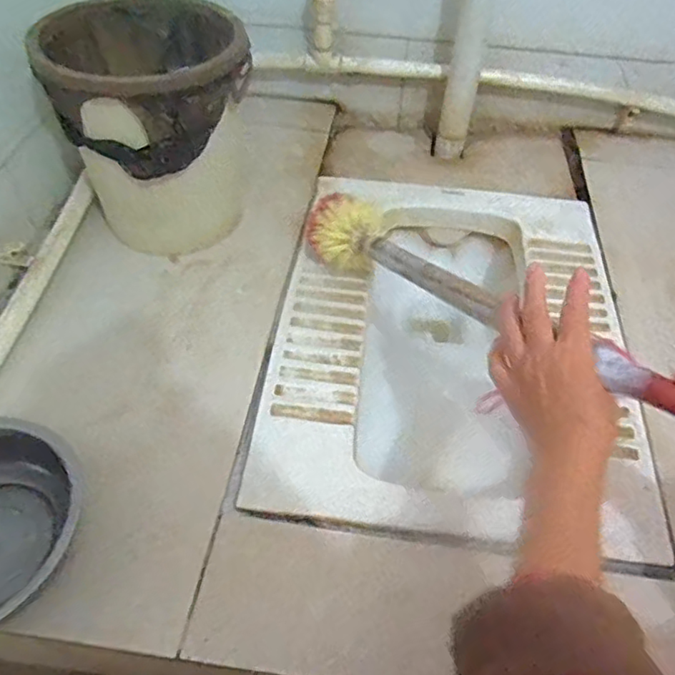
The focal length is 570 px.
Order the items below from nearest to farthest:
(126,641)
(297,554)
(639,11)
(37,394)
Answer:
(126,641) → (297,554) → (37,394) → (639,11)

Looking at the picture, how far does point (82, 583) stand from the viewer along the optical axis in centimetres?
47.5

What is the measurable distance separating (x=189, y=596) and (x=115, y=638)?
0.062 metres

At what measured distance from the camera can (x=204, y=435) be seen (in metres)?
0.581

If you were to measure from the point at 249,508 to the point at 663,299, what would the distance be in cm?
57.4

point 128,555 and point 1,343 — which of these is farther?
point 1,343

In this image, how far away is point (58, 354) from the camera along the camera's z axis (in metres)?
0.653

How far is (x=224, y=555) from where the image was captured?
50.6 centimetres

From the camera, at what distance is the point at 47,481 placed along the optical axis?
0.528 metres

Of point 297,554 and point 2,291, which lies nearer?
point 297,554

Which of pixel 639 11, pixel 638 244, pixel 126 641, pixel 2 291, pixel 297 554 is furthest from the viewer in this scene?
pixel 639 11

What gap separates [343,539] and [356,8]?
32.64 inches

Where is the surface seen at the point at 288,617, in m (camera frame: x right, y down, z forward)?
(-0.041, 0.237, 0.480)

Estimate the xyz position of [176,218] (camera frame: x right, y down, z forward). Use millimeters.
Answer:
(-210, -155, 745)

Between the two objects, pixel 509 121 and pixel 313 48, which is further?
pixel 509 121

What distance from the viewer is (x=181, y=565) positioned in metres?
0.494

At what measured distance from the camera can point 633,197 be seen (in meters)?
0.869

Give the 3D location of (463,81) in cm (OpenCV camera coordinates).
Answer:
(20.1, -40.6, 90.1)

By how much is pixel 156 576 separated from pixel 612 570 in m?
0.400

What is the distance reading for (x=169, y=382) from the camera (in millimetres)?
628

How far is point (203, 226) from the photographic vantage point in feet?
2.508

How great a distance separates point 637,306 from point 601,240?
118 millimetres

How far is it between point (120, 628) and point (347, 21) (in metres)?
0.923
